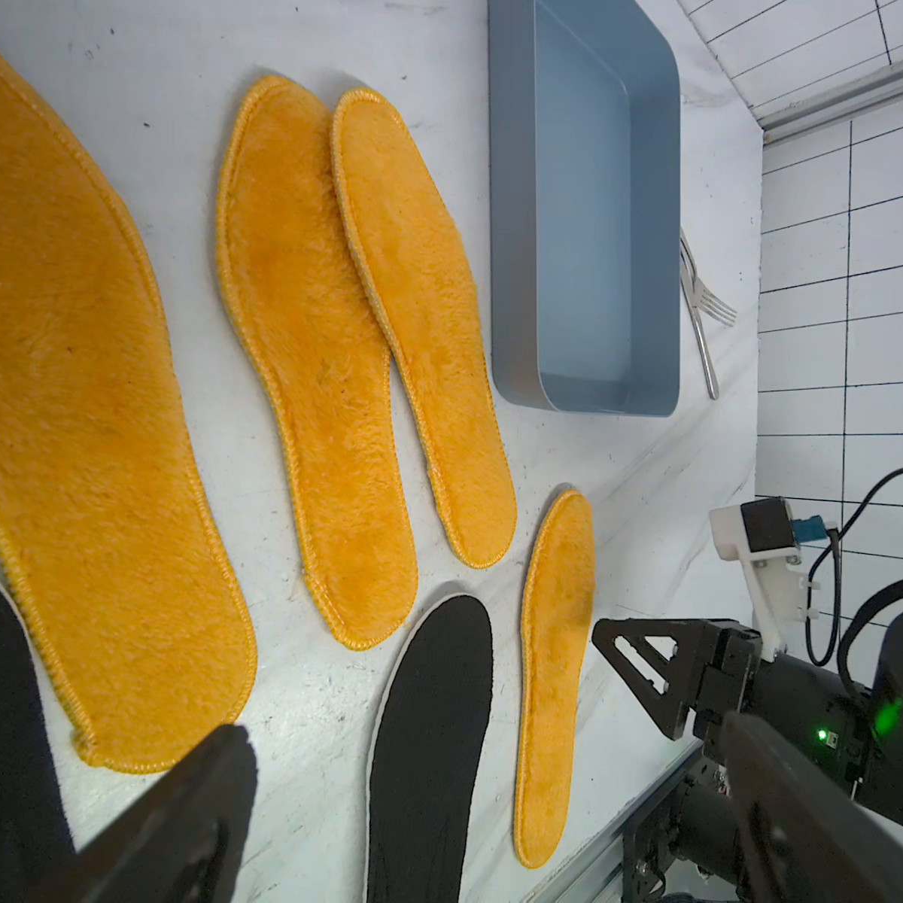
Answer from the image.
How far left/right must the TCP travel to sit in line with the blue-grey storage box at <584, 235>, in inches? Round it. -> right by 3
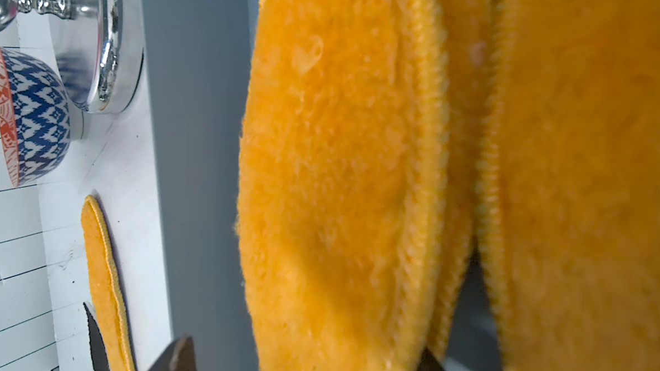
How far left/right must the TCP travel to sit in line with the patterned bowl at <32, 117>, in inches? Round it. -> left by 8
